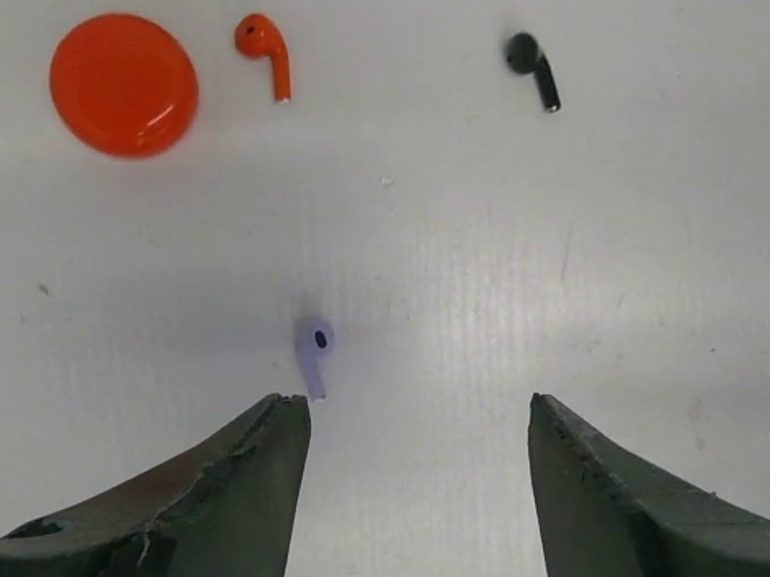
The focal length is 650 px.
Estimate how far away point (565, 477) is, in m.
0.111
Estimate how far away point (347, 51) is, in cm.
24.6
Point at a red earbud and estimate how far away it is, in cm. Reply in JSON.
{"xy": [257, 38], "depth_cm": 23.2}
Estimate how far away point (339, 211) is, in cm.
25.1
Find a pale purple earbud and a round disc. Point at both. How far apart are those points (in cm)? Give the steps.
Pale purple earbud: at (316, 339), depth ~ 25.3 cm
Round disc: at (122, 74), depth ~ 21.9 cm
Difference in the image plane ~ 11.0 cm
Depth difference = 25.3 - 21.9 = 3.4 cm
Total distance = sqrt(difference in the image plane**2 + depth difference**2) = sqrt(11.0**2 + 3.4**2) = 11.5 cm
